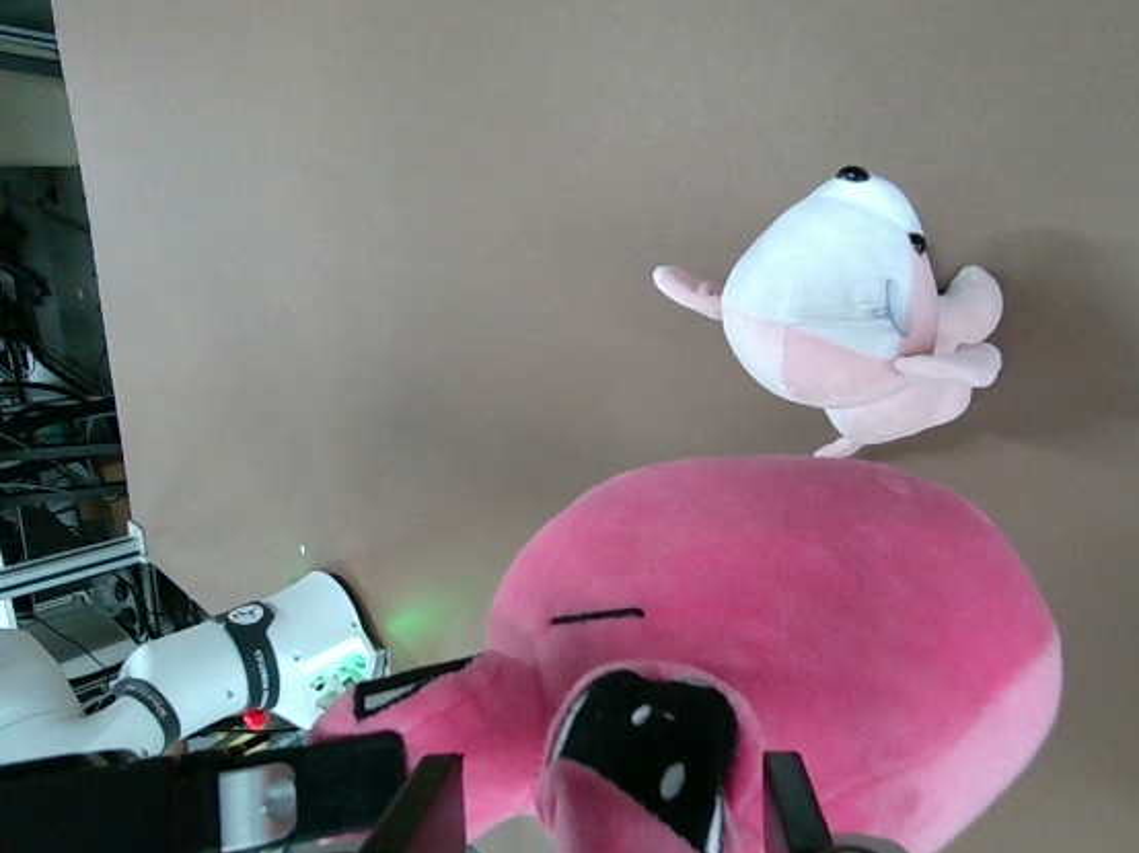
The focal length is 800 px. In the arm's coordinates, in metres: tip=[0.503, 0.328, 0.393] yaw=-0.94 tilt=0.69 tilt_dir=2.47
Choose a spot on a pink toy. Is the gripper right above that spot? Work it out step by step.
Pink toy: pixel (710, 615)
Where the gripper would land: (610, 786)
Offset right in the picture ≈ 0.004 m
Offset up in the picture ≈ 0.029 m
Picture right, in the arm's axes = (cos(yaw), sin(yaw)) = (cos(-0.94), sin(-0.94)) = (0.590, -0.808)
Picture up, in the arm's axes = (-sin(yaw), cos(yaw)) = (0.808, 0.590)
Move = offset right × picture right + offset up × picture up = 0.004 × (0.590, -0.808) + 0.029 × (0.808, 0.590) = (0.026, 0.014) m
Target = tip + move = (0.503, 0.328) + (0.026, 0.014) = (0.529, 0.342) m
Distance to move = √(0.026² + 0.014²) = 0.030 m
Lined up (within 0.02 m)? 0.030 ≥ 0.02, so no
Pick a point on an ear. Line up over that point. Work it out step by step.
Ear: pixel (702, 297)
Where the gripper would land: (610, 786)
Offset right in the picture ≈ -0.147 m (measured parallel to the ground, though from here the point appears right of the landing spot)
Offset up in the picture ≈ 0.086 m
Picture right, in the arm's axes = (cos(yaw), sin(yaw)) = (cos(-0.94), sin(-0.94)) = (0.590, -0.808)
Picture up, in the arm's axes = (-sin(yaw), cos(yaw)) = (0.808, 0.590)
Move = offset right × picture right + offset up × picture up = -0.147 × (0.590, -0.808) + 0.086 × (0.808, 0.590) = (-0.017, 0.170) m
Target = tip + move = (0.503, 0.328) + (-0.017, 0.170) = (0.486, 0.498) m
Distance to move = √((-0.017)² + 0.170²) = 0.171 m
Lined up before moving (within 0.02 m)? 0.171 ≥ 0.02, so no
